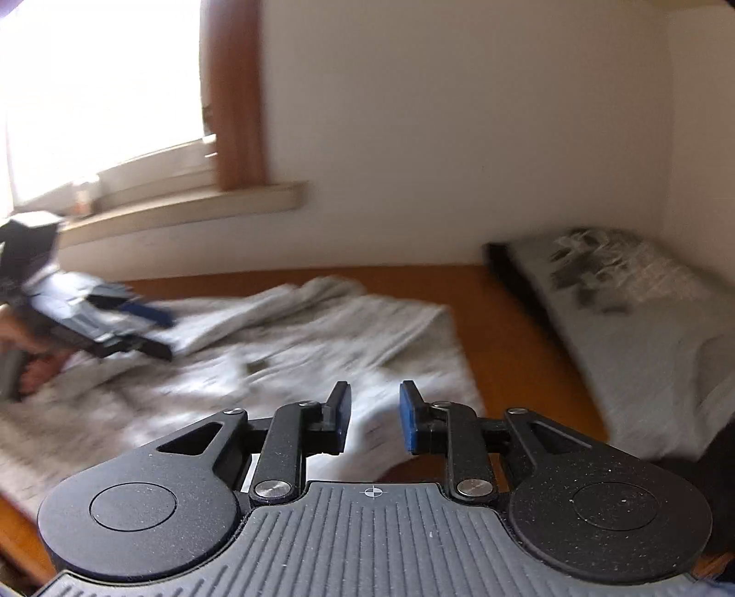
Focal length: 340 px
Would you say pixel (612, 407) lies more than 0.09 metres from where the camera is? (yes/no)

Yes

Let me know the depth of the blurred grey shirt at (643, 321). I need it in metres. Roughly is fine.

0.22 metres

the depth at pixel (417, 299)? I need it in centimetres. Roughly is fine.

36 centimetres

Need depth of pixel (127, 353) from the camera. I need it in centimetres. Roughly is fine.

23 centimetres

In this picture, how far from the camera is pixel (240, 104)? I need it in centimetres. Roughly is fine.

33 centimetres

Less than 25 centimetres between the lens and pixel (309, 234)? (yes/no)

No

